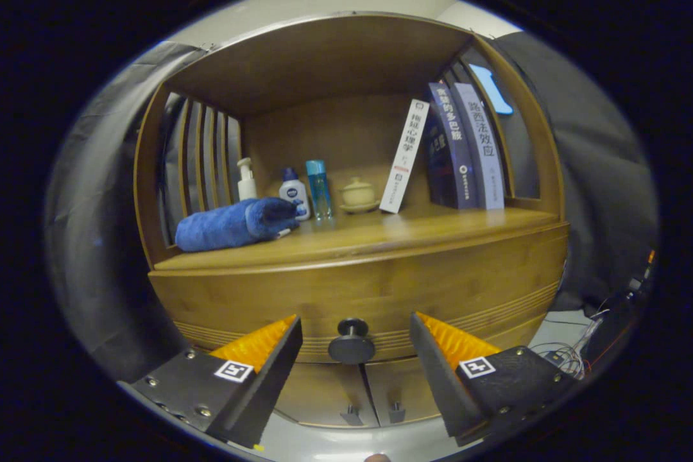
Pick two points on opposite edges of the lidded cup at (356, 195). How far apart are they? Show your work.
Real span ≈ 6.7 cm
Opposite edges: (342, 200), (374, 190)
Apparent span = √((374 - 342)² + (200 - 190)²) = 34 px
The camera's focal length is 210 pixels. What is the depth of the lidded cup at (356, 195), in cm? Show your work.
Distance from the camera = focal length · real span / apparent span = 210 · 6.7 / 34 = 41.4 cm
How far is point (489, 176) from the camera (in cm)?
25.1
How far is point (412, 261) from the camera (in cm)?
16.5
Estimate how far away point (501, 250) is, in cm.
16.6
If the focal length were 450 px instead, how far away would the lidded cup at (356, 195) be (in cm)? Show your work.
Distance from the camera = focal length · real span / apparent span = 450 · 6.7 / 34 = 88.7 cm
